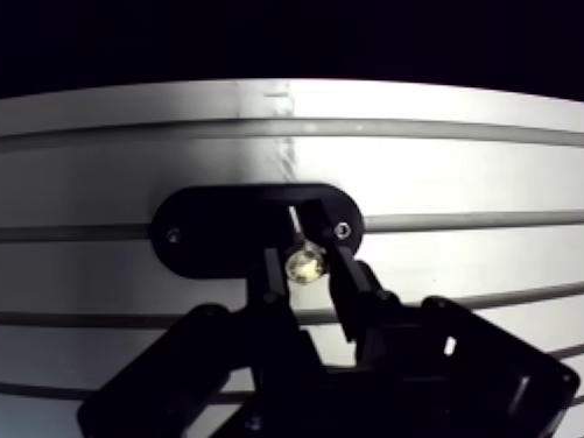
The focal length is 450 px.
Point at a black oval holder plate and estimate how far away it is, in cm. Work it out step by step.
Location: (216, 225)
Endpoints: (149, 233), (362, 228)
Size in pixels = √((362 − 149)² + (233 − 228)²) = 213 px
True size ≈ 10.5 cm
Depth = focal length × true size ÷ size in pixels = 450 × 10.5 ÷ 213 = 22.2 cm
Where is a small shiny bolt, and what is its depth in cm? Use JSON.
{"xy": [340, 228], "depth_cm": 21.6}
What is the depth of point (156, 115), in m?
0.214
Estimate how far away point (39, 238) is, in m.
0.232
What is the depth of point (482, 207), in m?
0.222
